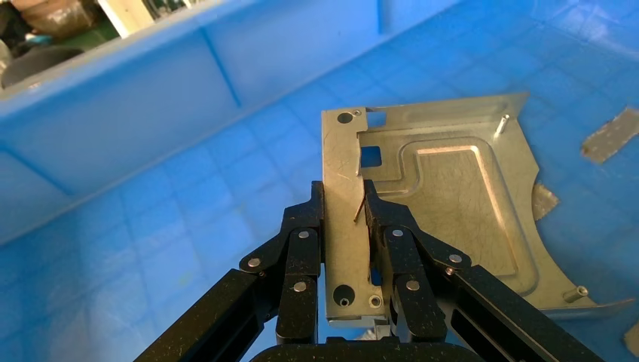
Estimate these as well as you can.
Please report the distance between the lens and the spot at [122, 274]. 8.7 inches.
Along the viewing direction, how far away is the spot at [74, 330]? 8.0 inches.
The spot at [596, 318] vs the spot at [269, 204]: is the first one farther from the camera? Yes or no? No.
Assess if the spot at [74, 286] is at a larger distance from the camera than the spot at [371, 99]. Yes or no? No.
